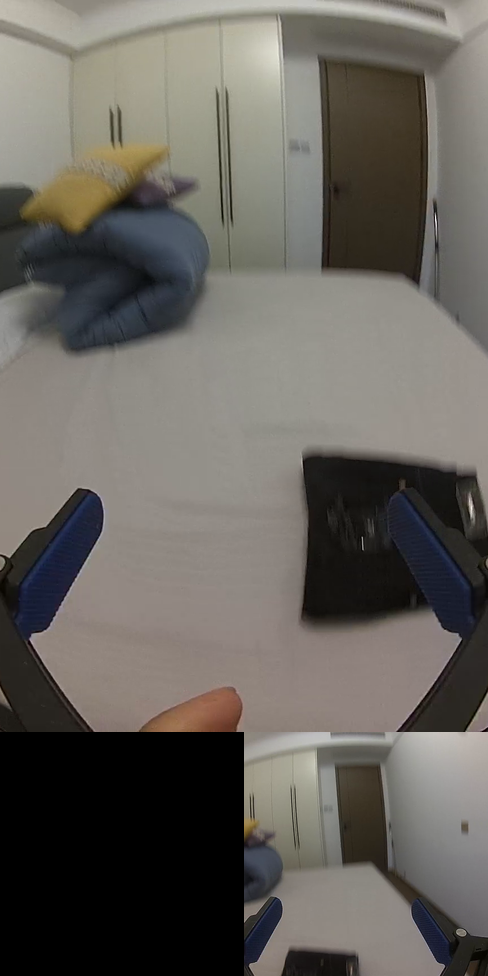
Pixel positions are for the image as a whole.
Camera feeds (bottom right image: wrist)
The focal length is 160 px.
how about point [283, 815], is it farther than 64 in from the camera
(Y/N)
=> Y
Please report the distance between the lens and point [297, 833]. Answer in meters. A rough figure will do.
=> 2.77 m
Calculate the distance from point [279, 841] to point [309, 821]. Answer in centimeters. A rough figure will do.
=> 70 cm
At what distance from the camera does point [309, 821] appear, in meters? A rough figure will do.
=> 2.84 m
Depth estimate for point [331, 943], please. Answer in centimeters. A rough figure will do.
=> 83 cm
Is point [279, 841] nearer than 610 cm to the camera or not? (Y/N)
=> Y
